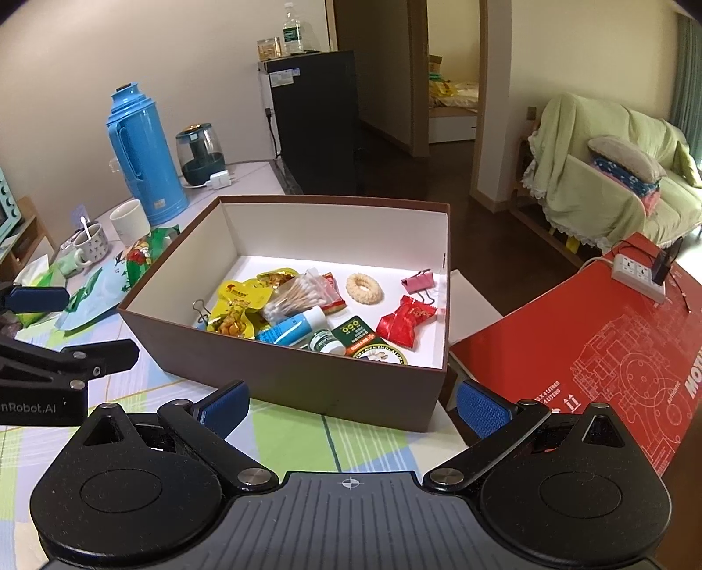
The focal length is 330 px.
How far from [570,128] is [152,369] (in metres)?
1.955

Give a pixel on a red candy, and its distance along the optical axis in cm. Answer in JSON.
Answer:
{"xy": [406, 322], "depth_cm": 38.3}

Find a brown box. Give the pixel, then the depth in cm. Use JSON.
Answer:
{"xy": [299, 382], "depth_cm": 28.7}

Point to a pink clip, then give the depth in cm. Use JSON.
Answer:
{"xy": [419, 281], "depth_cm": 44.3}

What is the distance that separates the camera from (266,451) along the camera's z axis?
30.6 cm

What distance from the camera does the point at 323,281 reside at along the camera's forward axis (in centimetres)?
43.6

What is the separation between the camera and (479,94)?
5.278 ft

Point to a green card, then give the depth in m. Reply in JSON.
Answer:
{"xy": [360, 333], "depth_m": 0.404}

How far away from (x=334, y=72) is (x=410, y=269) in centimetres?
82.0

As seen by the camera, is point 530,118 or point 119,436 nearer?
point 119,436

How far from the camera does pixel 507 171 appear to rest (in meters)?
1.768

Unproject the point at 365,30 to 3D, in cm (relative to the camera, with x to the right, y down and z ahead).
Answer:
(13.8, -265.8, 236.8)

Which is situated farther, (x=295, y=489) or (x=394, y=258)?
(x=394, y=258)

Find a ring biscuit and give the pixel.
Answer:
[364, 287]

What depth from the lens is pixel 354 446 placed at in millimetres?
306

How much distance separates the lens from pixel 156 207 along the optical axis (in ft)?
2.143

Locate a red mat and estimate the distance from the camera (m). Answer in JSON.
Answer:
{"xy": [614, 347], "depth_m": 0.447}

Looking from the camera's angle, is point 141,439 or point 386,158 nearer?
point 141,439

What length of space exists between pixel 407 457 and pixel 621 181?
1.819 meters

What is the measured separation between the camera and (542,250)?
1.683 metres

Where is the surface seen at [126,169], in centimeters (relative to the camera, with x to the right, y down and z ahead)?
(-48.7, -29.0, 54.4)

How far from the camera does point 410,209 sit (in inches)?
15.91

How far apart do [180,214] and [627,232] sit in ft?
5.847
